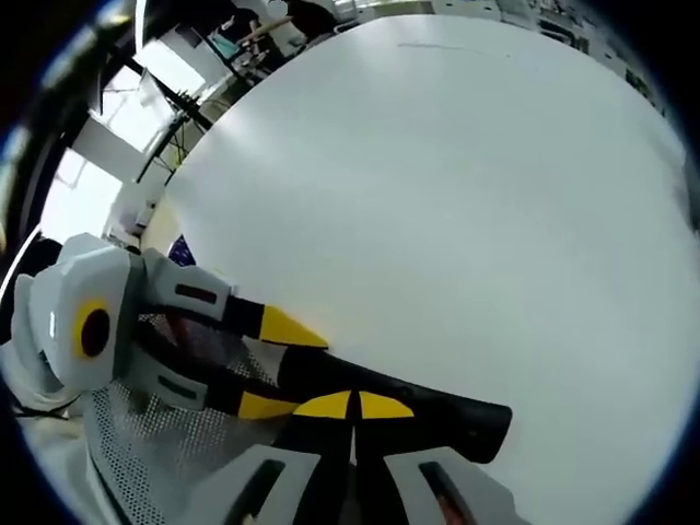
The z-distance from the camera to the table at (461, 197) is 0.150 metres.
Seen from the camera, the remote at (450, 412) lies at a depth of 0.100 metres.
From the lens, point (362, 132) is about 0.210 metres away.
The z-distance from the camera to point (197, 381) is 0.109 metres.
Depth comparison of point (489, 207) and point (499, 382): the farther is point (489, 207).
